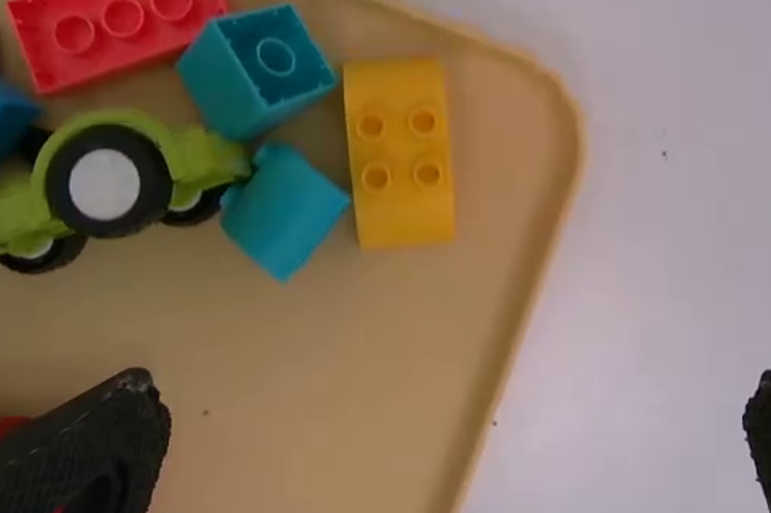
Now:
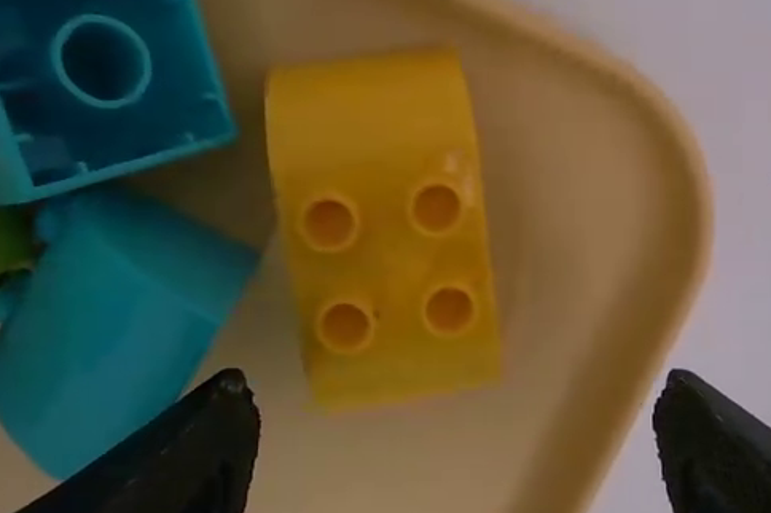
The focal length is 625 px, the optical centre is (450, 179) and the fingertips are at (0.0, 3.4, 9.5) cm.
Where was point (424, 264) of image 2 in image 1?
[417, 150]
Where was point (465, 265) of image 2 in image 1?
[437, 152]
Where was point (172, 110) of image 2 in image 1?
[307, 74]
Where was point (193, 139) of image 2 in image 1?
[321, 85]
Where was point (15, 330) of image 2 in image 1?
[240, 208]
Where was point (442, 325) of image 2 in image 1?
[424, 182]
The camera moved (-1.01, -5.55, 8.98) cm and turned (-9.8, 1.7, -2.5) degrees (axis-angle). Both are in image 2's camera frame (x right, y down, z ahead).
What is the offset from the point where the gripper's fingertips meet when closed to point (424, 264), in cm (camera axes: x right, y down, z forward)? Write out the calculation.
Same point in image 1: (417, 150)
Lens distortion: small
Corrected for the turn = (417, 150) rotated by (9.8, -1.7, 2.5) degrees = (401, 39)
Parallax in y = 39 - 264 = -225 px
Pixels from centre = 39 - 179 = -140 px
Depth = (focal length × move down - pixels from centre × move ahead) / parallax = (625 × (-5.55) - (-140) × 8.98) / (-225) = (-3468.75 - (-1257.2)) / (-225) = -2211.55 / (-225) = 9.8 cm
Right of the camera = (x - centre x) × depth / focal length = (424 - 450) × 9.8 / 625 = -0.4 cm
Down from the camera = (y - centre y) × depth / focal length = (264 - 179) × 9.8 / 625 = 1.3 cm
Offset = (right, down, depth) - fingertips = (-0.4, 1.3, 9.8) - (0.0, 3.4, 9.5) = (-0.4, -2.1, 0.3) cm
Would the fingertips close on that exact spot? maybe
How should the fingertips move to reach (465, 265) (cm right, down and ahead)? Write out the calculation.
Same point in image 1: (437, 152)
Lens distortion: small
Corrected for the turn = (437, 152) rotated by (9.8, -1.7, 2.5) degrees = (421, 42)
Parallax in y = 42 - 265 = -223 px
Pixels from centre = 42 - 179 = -137 px
Depth = (focal length × move down - pixels from centre × move ahead) / parallax = (625 × (-5.55) - (-137) × 8.98) / (-223) = (-3468.75 - (-1230.26)) / (-223) = -2238.49 / (-223) = 10.0 cm
Right of the camera = (x - centre x) × depth / focal length = (465 - 450) × 10.0 / 625 = 0.2 cm
Down from the camera = (y - centre y) × depth / focal length = (265 - 179) × 10.0 / 625 = 1.4 cm
Offset = (right, down, depth) - fingertips = (0.2, 1.4, 10.0) - (0.0, 3.4, 9.5) = (0.2, -2.0, 0.5) cm
Would the fingertips close on that exact spot? maybe
